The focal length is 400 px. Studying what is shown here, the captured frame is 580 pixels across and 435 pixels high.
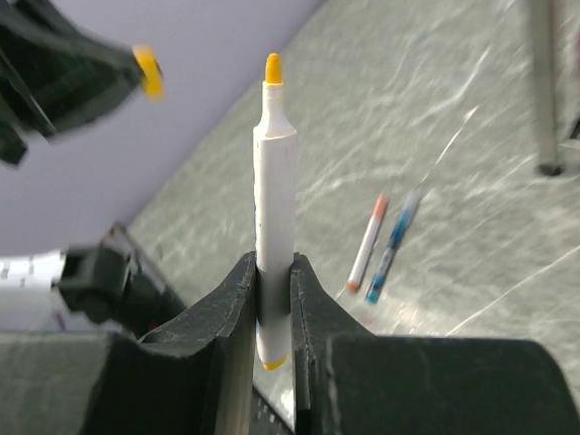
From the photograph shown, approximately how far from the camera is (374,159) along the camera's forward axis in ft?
1.773

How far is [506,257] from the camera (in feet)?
1.235

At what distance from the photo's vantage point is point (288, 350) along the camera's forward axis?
0.465 feet

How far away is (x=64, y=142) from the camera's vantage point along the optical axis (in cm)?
70.6

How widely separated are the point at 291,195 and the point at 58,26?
10.58 inches

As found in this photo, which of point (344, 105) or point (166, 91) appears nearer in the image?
point (344, 105)

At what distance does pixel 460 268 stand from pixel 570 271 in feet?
0.298

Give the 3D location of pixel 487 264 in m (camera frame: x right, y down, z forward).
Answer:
(0.190, 0.045, 0.382)

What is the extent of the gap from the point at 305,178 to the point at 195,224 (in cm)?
21.2

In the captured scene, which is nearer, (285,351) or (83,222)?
(285,351)

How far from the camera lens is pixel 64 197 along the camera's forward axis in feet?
2.422

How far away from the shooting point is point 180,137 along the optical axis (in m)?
0.836

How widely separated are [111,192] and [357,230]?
1.750 ft

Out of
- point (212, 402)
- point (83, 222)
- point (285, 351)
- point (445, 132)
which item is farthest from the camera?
point (83, 222)

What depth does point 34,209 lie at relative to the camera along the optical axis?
71.4 centimetres

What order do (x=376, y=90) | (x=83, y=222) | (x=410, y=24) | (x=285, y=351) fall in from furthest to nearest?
(x=83, y=222) > (x=410, y=24) > (x=376, y=90) > (x=285, y=351)

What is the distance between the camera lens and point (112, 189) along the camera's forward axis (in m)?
0.786

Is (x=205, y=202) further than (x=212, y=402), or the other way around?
(x=205, y=202)

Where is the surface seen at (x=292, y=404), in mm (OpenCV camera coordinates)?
(2, 192, 408)

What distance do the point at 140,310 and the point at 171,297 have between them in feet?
0.184

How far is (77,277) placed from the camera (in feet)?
1.594

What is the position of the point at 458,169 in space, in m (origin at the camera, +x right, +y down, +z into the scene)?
(0.195, -0.056, 0.460)

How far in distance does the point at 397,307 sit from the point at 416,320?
2.4cm
